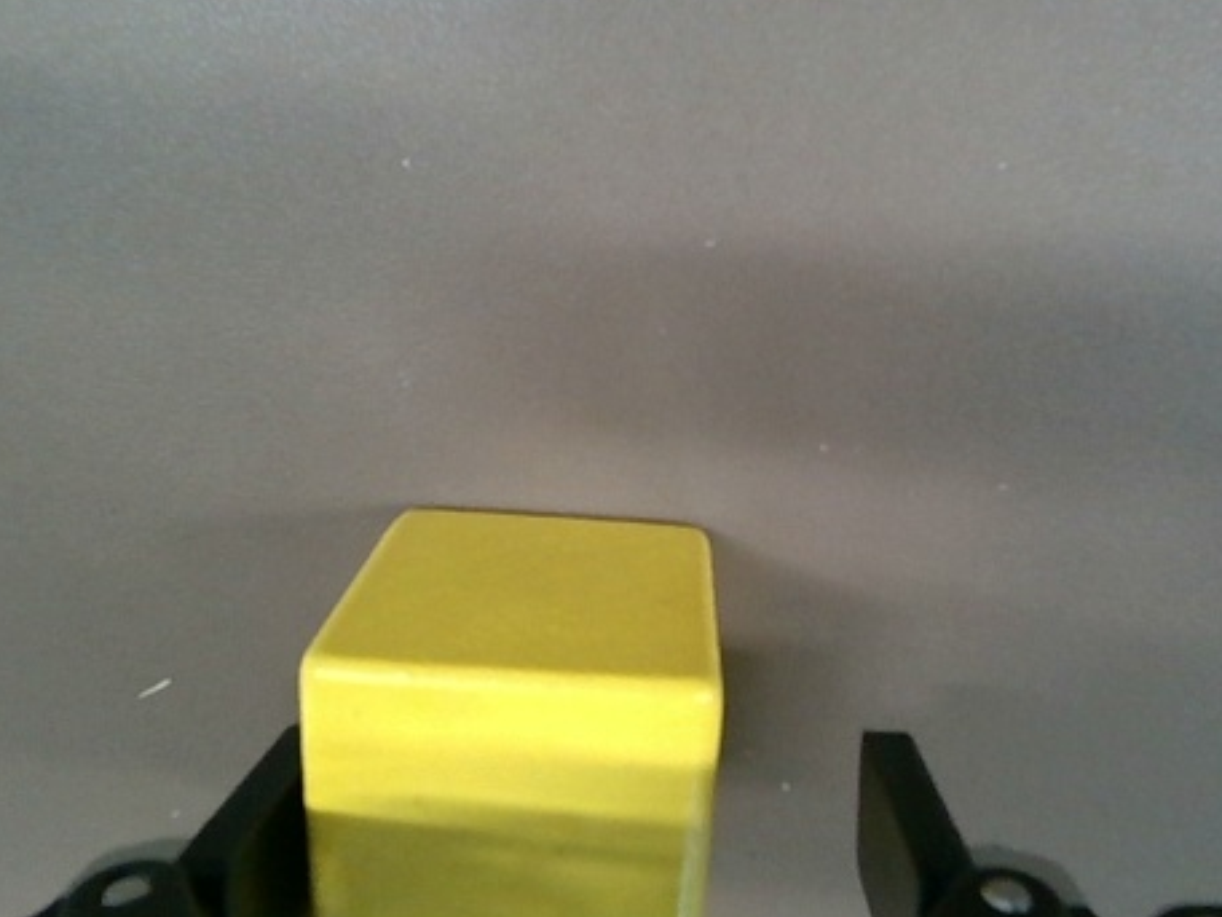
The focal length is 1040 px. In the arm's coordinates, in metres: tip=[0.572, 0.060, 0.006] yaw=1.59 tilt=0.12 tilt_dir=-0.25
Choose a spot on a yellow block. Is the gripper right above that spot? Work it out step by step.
Yellow block: at (513, 690)
Going straight down, the gripper lands at: (608, 770)
Offset right in the image ≈ -0.007 m
Offset up in the image ≈ 0.033 m
Image right, in the arm's axes = (cos(yaw), sin(yaw)) = (cos(1.59), sin(1.59)) = (-0.019, 1.000)
Image up, in the arm's axes = (-sin(yaw), cos(yaw)) = (-1.000, -0.019)
Move = offset right × image right + offset up × image up = -0.007 × (-0.019, 1.000) + 0.033 × (-1.000, -0.019) = (-0.033, -0.008) m
Goal = tip + move = (0.572, 0.060) + (-0.033, -0.008) = (0.539, 0.052) m
Length of the move = √((-0.033)² + (-0.008)²) = 0.034 m
Lined up (within 0.02 m)? 0.034 ≥ 0.02, so no
